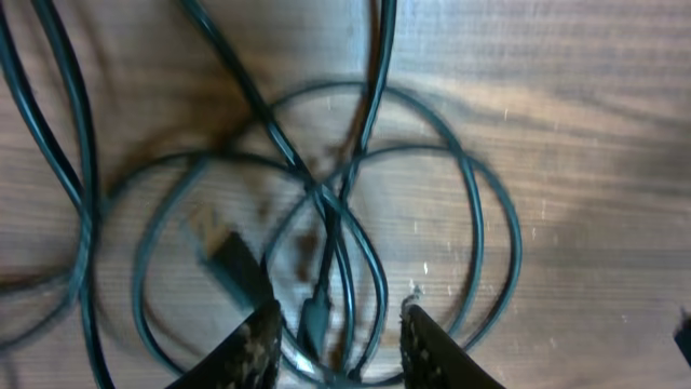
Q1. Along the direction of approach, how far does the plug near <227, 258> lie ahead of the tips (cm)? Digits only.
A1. 4.8

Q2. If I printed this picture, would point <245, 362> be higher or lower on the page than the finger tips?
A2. lower

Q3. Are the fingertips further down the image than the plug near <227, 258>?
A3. yes

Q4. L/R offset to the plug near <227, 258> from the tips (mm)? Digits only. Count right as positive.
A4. -49

